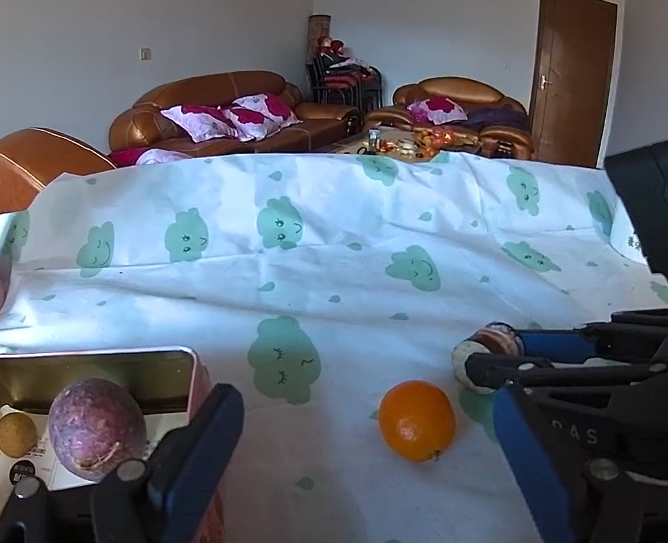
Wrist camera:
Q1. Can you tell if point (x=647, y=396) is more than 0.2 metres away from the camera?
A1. No.

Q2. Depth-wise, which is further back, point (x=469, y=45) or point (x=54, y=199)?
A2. Point (x=469, y=45).

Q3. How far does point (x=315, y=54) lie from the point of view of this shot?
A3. 3.83 metres.

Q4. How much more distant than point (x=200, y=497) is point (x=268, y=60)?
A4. 3.49 metres.

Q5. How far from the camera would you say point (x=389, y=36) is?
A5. 3.86 metres.

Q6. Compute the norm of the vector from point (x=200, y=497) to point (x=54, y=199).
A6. 0.40 metres.

